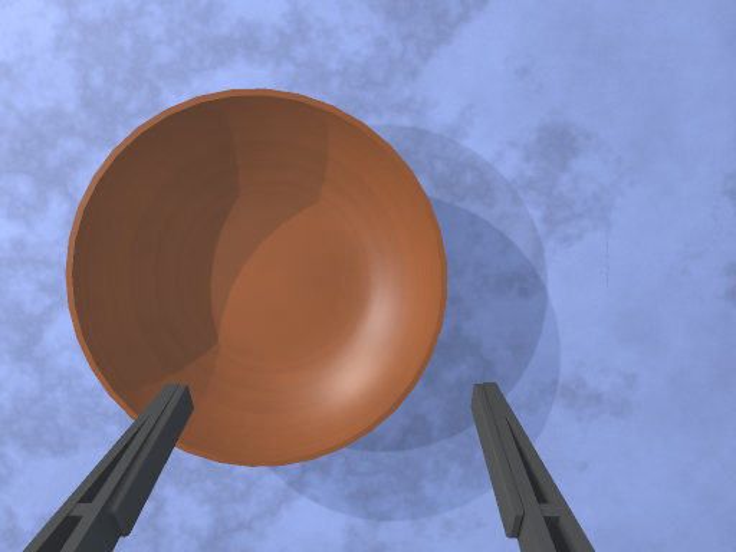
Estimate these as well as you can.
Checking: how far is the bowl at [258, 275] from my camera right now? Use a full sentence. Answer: The scene depth at the bowl is 23.5 centimeters.
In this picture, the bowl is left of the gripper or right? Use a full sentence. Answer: To center on the bowl, the arm must translate left.
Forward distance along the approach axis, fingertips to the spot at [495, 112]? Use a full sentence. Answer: The approach-axis offset between the TCP and the spot at [495, 112] is 18.1 centimeters.
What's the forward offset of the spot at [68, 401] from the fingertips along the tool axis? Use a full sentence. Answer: Projected onto the approach axis, the distance from the fingertips to the spot at [68, 401] comes to 11.1 centimeters.
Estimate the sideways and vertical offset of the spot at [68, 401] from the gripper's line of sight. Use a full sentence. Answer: For the TCP to aim directly at the spot at [68, 401], the required in-plane correction is 16.5 centimeters to the left and 11.1 centimeters down.
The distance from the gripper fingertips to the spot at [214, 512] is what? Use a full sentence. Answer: The gap from the gripper tips to the spot at [214, 512] is around 21.2 centimeters.
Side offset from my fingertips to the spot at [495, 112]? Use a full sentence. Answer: The sideways correction needed to align the end effector with the spot at [495, 112] is 7.6 centimeters to the right.
